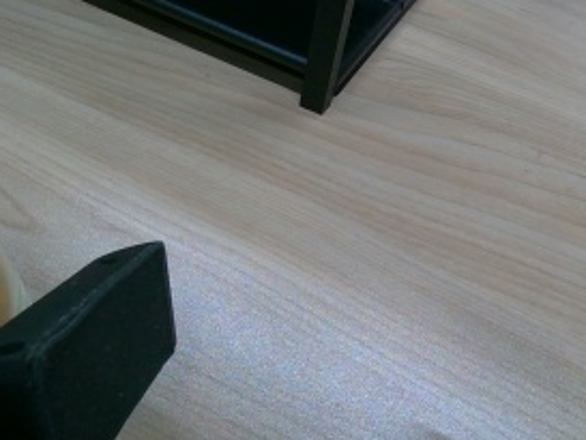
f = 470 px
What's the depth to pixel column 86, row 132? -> Roughly 7.9 inches from the viewpoint.
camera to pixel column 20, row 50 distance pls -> 9.1 inches.
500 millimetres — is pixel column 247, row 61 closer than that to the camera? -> Yes.
